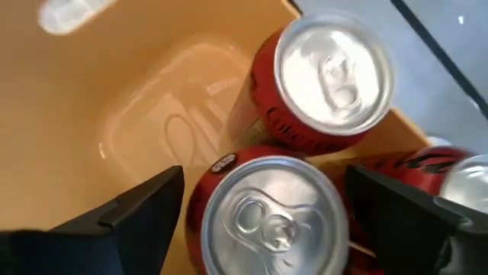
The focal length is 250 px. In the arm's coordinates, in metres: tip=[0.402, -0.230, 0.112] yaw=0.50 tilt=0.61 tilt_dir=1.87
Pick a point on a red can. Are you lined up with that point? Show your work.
Red can: at (267, 218)
Spot straight below the gripper: (266, 179)
Gap right in the image ≈ -0.004 m
Gap up in the image ≈ -0.015 m
Image right, in the arm's axes = (cos(yaw), sin(yaw)) = (cos(0.50), sin(0.50)) = (0.878, 0.479)
Image up, in the arm's axes = (-sin(yaw), cos(yaw)) = (-0.479, 0.878)
Move = gap right * image right + gap up * image up = -0.004 * (0.878, 0.479) + (-0.015) * (-0.479, 0.878) = (0.004, -0.015) m
Goal = tip + move = (0.402, -0.230) + (0.004, -0.015) = (0.406, -0.245) m
Length of the move = sqrt(0.004^2 + (-0.015)^2) = 0.016 m
Lined up (within 0.02 m)? 0.016 < 0.02, so yes
